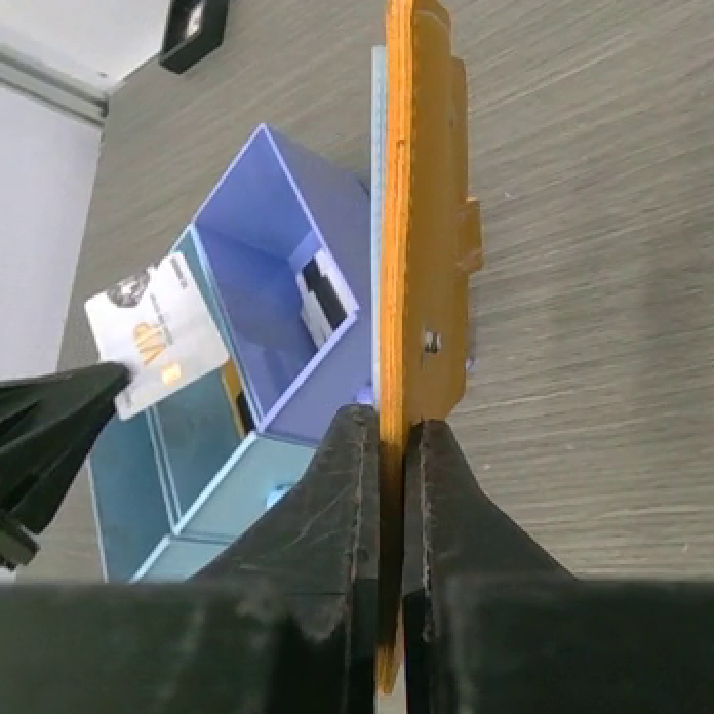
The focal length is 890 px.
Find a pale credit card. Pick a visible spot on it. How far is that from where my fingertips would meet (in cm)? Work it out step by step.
Where the fingertips would meet: pixel (396, 439), depth ~ 14.9 cm
Pale credit card: pixel (152, 325), depth ~ 40.8 cm
Forward = object depth - fingertip depth = 40.8 - 14.9 = 25.9 cm
Right of the fingertips ~ -11.8 cm
Down from the fingertips ~ -2.3 cm
Total distance = sqrt(forward**2 + right**2 + down**2) = sqrt(25.9**2 + (-11.8)**2 + (-2.3)**2) = 28.6 cm
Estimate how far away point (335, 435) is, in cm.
13.3
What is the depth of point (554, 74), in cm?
43.4
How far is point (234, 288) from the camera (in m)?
0.477
